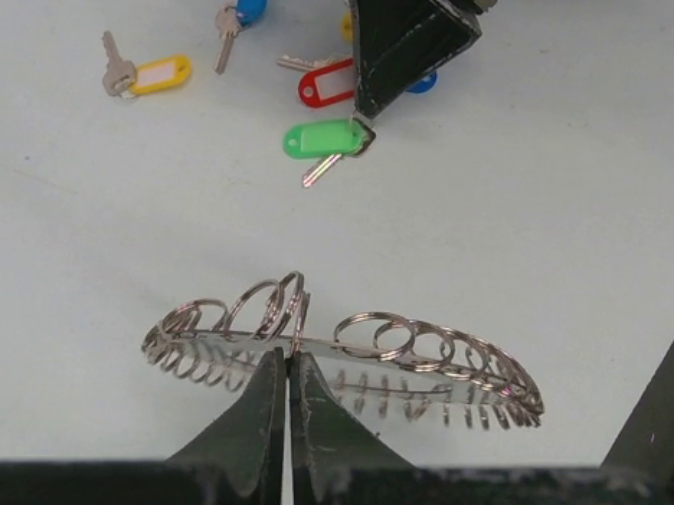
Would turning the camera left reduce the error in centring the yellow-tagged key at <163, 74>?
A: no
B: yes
B: yes

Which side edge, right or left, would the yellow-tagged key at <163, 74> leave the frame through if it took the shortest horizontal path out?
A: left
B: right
A: left

